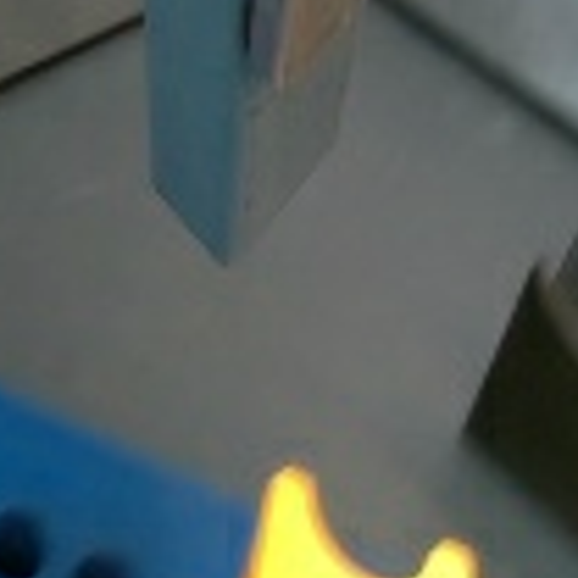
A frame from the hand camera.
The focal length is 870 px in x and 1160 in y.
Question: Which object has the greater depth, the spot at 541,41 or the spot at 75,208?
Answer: My answer is the spot at 541,41.

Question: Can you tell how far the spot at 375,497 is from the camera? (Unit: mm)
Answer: 357 mm from the camera.

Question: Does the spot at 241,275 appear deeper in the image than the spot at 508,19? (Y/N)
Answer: N.

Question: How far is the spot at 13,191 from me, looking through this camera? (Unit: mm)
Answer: 396 mm.

